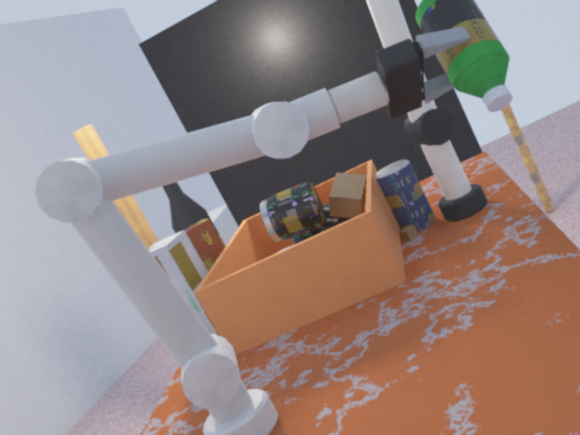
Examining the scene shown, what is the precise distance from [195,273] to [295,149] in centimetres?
44.1

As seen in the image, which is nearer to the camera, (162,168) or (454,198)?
(162,168)

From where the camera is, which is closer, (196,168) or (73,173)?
(73,173)

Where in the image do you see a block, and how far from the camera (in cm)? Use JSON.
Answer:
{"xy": [409, 233], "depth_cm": 113.3}

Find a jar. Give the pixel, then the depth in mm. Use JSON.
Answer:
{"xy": [293, 212], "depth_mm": 1144}

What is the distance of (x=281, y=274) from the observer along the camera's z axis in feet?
3.269

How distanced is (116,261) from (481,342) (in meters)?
0.401

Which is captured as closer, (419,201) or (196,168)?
(196,168)

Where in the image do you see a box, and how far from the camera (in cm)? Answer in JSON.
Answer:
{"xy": [348, 195], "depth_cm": 117.8}

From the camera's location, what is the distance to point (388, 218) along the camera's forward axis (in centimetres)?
114.4

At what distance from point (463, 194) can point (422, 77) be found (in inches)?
15.40

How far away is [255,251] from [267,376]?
48.0 cm

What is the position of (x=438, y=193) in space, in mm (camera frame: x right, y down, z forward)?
(301, -48, 1323)

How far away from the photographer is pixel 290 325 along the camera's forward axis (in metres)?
1.018

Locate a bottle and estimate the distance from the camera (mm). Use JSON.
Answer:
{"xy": [470, 57], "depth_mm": 722}

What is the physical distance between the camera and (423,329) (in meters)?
0.804

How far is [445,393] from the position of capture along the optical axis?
0.652m

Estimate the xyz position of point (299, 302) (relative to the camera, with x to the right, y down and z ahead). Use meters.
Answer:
(0.015, 0.130, 1.005)

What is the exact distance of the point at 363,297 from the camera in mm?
990

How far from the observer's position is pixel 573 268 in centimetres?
75.7

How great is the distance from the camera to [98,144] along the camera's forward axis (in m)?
2.663
